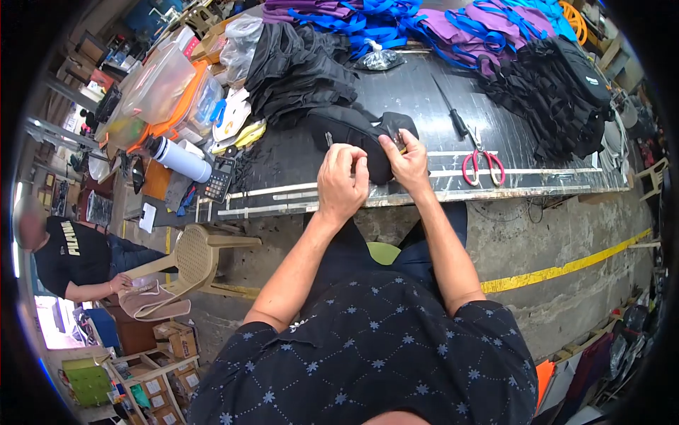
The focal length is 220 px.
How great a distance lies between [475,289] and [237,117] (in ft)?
2.722

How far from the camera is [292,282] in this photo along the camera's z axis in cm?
38.1

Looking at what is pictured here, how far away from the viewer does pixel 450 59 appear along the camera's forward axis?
545 millimetres

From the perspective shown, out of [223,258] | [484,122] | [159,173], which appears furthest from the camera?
[223,258]

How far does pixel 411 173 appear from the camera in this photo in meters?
0.379

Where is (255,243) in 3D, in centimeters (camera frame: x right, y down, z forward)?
(-61.7, 17.6, 140.8)

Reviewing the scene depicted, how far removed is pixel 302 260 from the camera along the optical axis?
1.271 ft

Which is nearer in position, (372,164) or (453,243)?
(453,243)

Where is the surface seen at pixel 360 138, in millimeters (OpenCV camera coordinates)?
(31, -159, 416)

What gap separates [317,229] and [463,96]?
24.50 inches

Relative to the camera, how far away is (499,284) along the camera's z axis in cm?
107.1

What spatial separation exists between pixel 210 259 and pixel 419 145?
1.115 m

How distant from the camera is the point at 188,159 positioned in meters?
0.559

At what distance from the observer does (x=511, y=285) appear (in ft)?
3.436

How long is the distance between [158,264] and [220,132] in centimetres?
105.5

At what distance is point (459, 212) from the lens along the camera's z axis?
613mm

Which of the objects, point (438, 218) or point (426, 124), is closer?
point (438, 218)

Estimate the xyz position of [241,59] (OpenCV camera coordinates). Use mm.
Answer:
(-387, -596, 590)

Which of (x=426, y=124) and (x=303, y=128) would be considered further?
(x=303, y=128)

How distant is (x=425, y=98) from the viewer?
0.566 metres

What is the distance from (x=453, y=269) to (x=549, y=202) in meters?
1.389

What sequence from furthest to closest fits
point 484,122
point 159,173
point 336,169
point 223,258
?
1. point 223,258
2. point 159,173
3. point 484,122
4. point 336,169

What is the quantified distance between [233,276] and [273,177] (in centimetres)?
117.7
